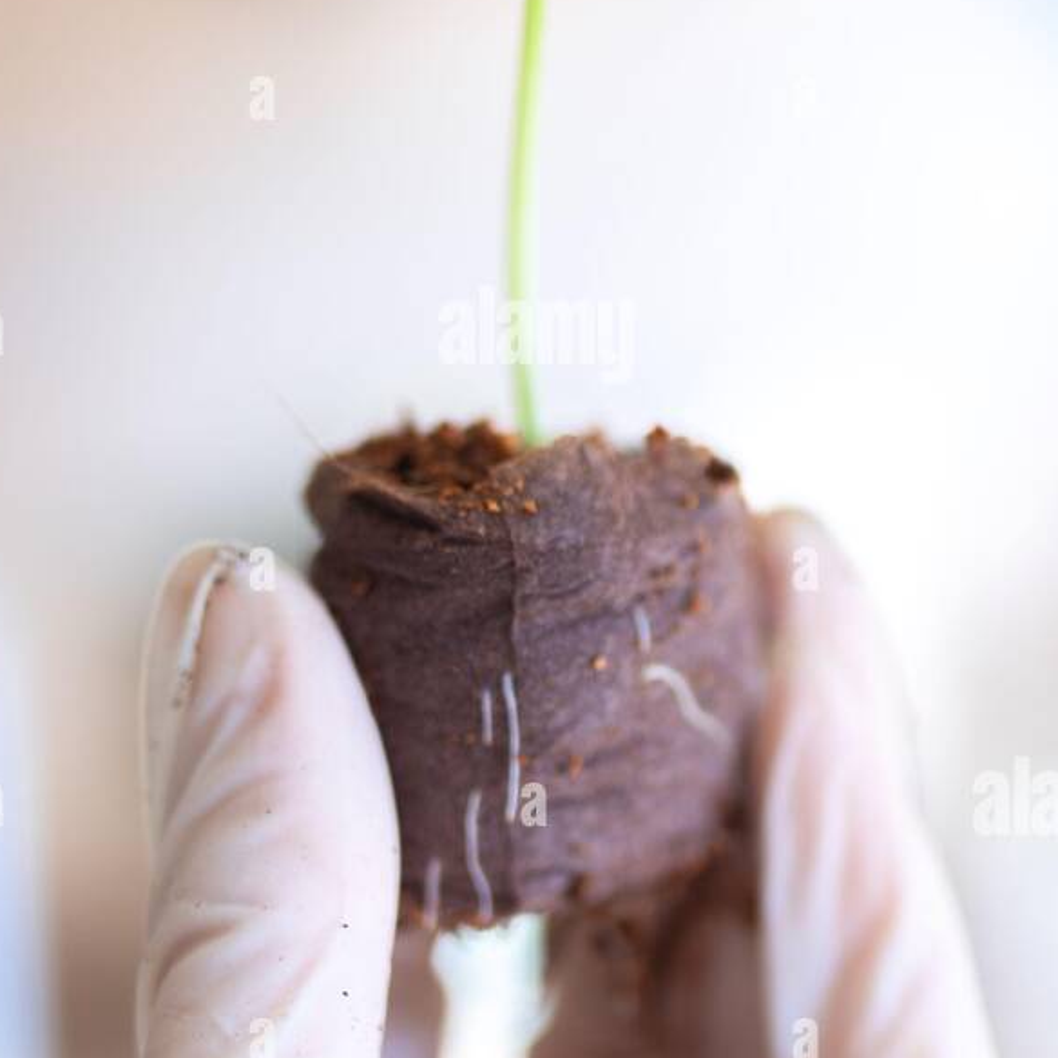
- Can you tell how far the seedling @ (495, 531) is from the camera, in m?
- Looks like 0.149 m.
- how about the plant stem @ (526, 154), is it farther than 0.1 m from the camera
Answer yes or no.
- Yes.
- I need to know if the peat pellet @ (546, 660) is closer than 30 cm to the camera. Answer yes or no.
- Yes.
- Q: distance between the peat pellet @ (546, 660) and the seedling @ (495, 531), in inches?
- Best guess: 0.5 in.
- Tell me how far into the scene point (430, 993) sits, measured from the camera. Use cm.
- Approximately 22.2 cm.
